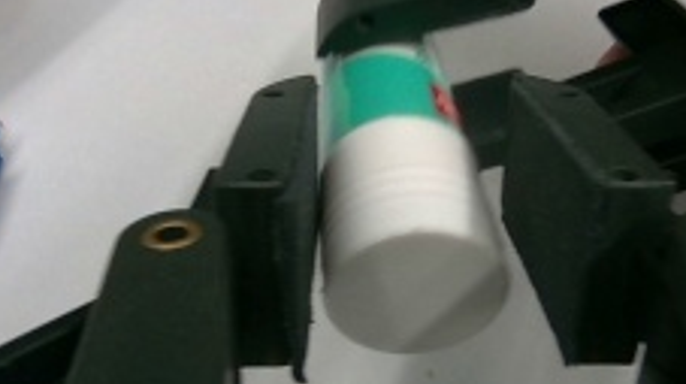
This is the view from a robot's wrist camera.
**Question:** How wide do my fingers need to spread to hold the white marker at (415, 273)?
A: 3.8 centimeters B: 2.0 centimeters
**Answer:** B: 2.0 centimeters

